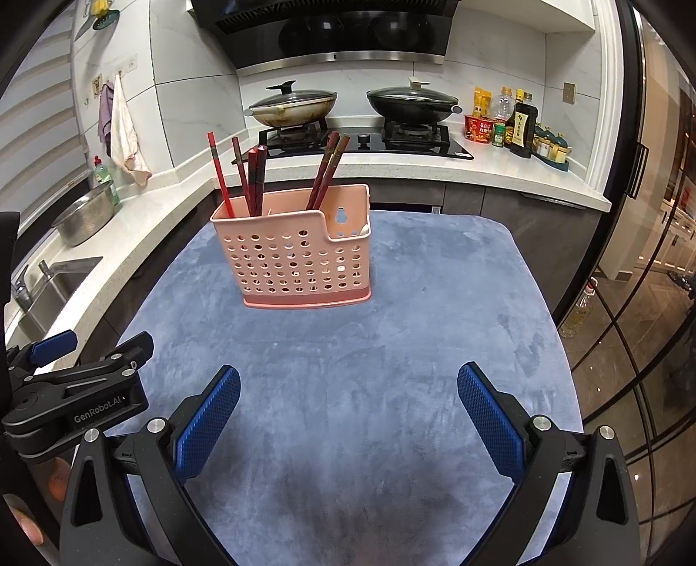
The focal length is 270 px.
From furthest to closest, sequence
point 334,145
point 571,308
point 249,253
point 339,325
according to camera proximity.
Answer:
1. point 571,308
2. point 339,325
3. point 249,253
4. point 334,145

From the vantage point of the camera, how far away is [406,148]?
2.348 feet

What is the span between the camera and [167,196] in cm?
61.2

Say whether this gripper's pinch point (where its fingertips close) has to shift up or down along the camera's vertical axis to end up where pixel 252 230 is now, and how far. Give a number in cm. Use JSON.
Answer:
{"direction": "up", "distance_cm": 10.5}

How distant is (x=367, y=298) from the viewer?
1.213 ft

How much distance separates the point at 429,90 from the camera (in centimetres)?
71.0

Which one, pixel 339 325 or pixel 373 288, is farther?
pixel 373 288

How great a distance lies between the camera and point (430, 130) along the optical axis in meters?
0.801

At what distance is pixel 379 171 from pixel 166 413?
2.211 ft

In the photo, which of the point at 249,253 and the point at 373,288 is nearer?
the point at 249,253

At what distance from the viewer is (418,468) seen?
8.38 inches

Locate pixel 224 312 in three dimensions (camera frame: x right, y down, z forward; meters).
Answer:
(-0.184, 0.029, 0.367)

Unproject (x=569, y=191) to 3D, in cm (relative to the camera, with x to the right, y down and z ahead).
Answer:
(66.9, -30.8, 57.2)

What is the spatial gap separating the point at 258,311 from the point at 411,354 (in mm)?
214

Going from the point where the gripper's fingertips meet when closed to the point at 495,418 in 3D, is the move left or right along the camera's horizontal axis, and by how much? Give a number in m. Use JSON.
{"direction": "right", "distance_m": 0.049}

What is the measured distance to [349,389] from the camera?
0.281 meters

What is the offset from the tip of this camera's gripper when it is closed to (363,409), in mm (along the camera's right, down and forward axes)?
(13, 85, 134)

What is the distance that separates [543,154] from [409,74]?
65.7cm

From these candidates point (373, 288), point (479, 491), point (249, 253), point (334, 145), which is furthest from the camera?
point (373, 288)

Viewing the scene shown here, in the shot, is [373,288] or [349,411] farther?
[373,288]

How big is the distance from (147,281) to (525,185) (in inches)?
39.02

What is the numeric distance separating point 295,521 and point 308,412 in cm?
12.0

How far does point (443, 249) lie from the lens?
44.2 centimetres

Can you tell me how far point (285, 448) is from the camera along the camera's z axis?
9.23 inches

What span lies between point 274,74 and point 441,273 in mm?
1159

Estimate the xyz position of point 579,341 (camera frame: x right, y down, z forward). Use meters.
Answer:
(1.268, 0.267, 1.070)

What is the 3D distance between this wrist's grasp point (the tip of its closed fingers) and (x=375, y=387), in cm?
16.7
